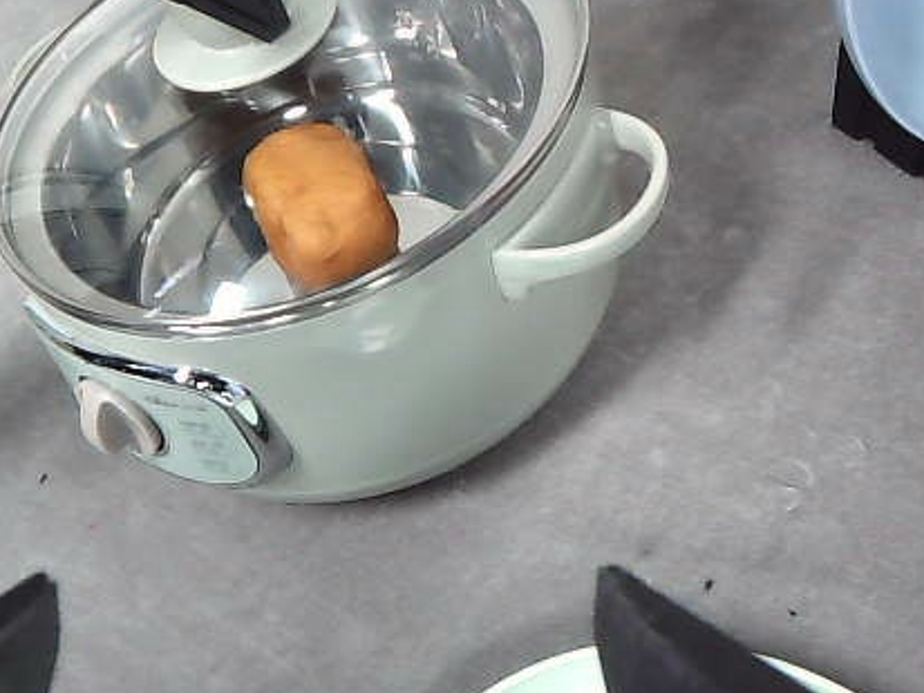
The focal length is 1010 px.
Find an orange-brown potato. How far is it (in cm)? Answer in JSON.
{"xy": [327, 220], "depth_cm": 39.7}
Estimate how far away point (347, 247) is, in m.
0.397
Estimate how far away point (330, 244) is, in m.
0.396
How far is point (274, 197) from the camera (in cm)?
41.3
